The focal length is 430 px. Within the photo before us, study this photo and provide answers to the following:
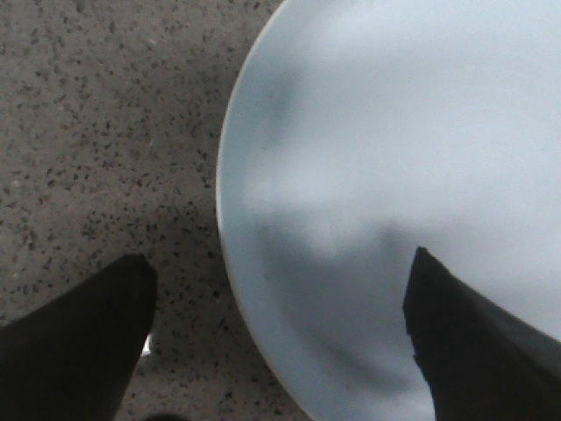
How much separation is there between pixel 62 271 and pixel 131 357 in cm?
5.7

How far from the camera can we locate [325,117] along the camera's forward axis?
149mm

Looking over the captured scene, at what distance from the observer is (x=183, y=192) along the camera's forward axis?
0.481ft

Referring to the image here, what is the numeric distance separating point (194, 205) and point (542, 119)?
0.408 feet

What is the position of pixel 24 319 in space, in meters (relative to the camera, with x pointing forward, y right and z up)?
(0.075, -0.044, -0.022)

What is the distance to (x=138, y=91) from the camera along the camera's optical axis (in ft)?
0.490

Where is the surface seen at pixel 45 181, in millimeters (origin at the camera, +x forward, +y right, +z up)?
(146, -79, 3)

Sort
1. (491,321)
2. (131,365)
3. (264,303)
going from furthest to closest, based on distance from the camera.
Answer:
(264,303)
(131,365)
(491,321)

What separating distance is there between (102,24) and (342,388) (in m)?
0.145

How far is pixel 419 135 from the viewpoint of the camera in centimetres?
15.0

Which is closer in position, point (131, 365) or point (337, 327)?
point (131, 365)

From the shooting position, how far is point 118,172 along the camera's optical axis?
14.7cm

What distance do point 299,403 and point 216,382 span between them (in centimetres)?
3.1

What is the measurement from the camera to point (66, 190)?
0.146 meters

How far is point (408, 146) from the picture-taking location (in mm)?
149

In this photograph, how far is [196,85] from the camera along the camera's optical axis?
0.150 metres

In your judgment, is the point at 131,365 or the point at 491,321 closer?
the point at 491,321

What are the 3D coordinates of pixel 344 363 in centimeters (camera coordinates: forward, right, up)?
(14.0, 2.0, -5.6)

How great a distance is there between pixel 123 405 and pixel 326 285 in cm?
7.6

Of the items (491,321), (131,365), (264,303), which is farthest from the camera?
(264,303)

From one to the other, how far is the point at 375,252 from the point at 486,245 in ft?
0.123

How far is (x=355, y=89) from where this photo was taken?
0.150 meters
